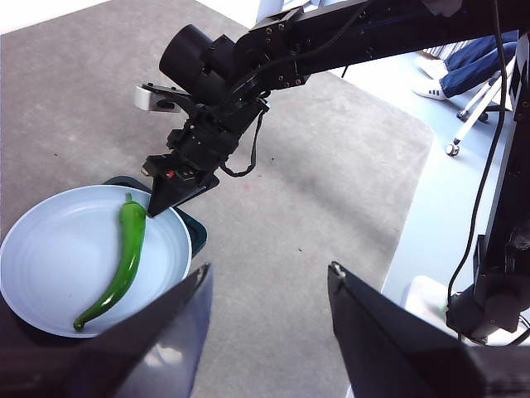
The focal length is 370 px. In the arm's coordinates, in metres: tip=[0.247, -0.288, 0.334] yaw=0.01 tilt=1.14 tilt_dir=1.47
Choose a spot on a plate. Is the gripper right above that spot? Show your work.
Plate: at (50, 256)
Spot straight below the gripper: below the image
Gap right in the image ≈ -0.195 m
Gap up in the image ≈ 0.193 m
Image right, in the arm's axes = (cos(yaw), sin(yaw)) = (cos(0.01), sin(0.01)) = (1.000, 0.010)
Image up, in the arm's axes = (-sin(yaw), cos(yaw)) = (-0.010, 1.000)
Move = gap right × image right + gap up × image up = -0.195 × (1.000, 0.010) + 0.193 × (-0.010, 1.000) = (-0.197, 0.191) m
Goal = tip + move = (0.247, -0.288) + (-0.197, 0.191) = (0.050, -0.097) m
Distance to move = √((-0.197)² + 0.191²) = 0.274 m
Lined up (within 0.02 m)? 0.274 ≥ 0.02, so no
